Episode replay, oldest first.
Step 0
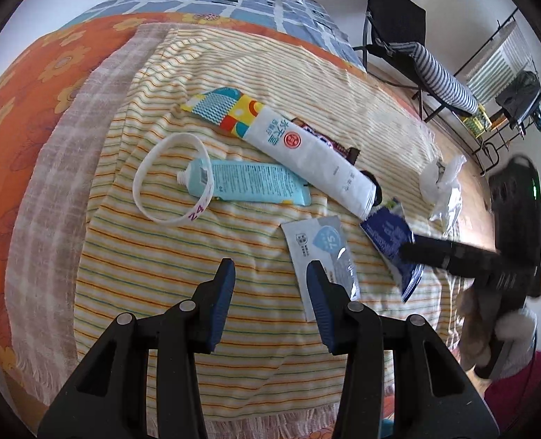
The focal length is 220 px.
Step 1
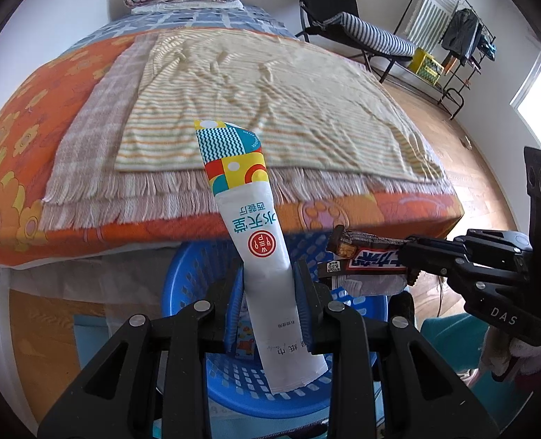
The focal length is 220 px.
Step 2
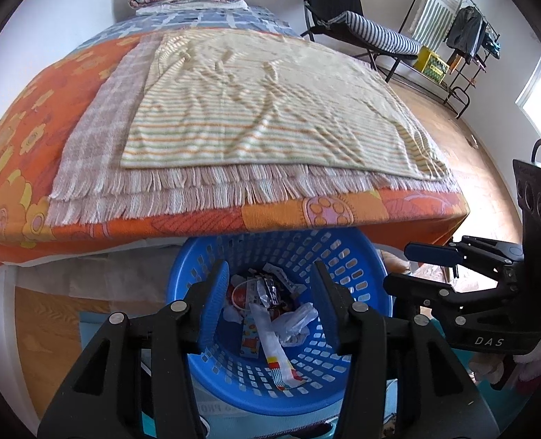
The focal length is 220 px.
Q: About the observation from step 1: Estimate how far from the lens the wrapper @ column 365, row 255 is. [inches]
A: 5.4 inches
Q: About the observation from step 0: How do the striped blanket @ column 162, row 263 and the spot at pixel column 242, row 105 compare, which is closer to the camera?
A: The striped blanket @ column 162, row 263
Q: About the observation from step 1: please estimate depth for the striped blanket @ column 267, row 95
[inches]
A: 10.0 inches
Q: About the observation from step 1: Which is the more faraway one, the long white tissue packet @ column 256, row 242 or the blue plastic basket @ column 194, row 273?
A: The blue plastic basket
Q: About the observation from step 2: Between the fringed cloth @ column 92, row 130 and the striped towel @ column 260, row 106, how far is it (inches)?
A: 8.3 inches
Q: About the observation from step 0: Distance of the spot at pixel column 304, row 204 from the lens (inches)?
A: 7.0 inches
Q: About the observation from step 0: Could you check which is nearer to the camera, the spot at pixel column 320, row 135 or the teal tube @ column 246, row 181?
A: The teal tube @ column 246, row 181
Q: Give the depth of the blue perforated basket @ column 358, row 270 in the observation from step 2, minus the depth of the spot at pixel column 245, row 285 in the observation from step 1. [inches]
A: 6.3 inches
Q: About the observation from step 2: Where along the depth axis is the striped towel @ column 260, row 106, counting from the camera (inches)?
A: 9.3 inches
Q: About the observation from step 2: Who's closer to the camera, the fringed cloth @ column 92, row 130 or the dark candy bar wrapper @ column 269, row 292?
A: The fringed cloth
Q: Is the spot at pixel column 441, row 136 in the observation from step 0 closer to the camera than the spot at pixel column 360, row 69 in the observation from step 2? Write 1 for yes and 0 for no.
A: 0
